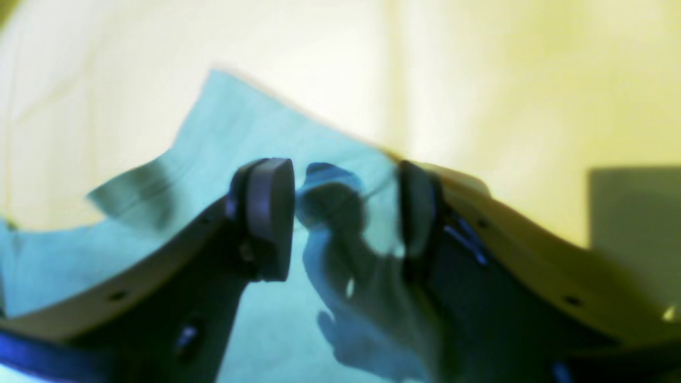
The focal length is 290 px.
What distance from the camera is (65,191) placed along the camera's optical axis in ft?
0.76

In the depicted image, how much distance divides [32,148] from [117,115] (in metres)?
0.13

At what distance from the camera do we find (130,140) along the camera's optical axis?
196 mm

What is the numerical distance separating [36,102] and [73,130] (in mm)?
68

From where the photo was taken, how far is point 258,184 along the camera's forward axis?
0.09 metres

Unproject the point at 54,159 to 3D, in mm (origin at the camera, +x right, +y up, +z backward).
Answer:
(-239, 27, -239)

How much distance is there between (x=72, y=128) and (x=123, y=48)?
0.08 metres

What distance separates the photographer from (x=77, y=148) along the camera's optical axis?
8.81 inches

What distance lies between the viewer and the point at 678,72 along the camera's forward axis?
0.09 m

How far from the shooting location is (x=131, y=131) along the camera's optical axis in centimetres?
19.5

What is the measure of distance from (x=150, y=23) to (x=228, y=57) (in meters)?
0.07

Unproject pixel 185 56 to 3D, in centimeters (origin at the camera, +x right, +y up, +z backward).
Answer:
(-9.3, 8.1, -17.3)

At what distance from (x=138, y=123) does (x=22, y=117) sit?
0.17 metres

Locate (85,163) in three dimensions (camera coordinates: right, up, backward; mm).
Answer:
(-194, 22, -219)

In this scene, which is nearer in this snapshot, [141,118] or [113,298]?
[113,298]

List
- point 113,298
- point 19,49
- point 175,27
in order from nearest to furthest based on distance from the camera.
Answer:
point 113,298 → point 175,27 → point 19,49

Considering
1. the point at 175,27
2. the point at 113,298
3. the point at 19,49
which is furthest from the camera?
the point at 19,49

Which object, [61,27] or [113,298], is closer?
[113,298]

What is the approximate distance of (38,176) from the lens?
0.25 metres

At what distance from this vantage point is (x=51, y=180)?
240 mm

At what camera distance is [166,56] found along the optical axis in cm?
17.9

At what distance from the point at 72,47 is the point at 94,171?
99mm
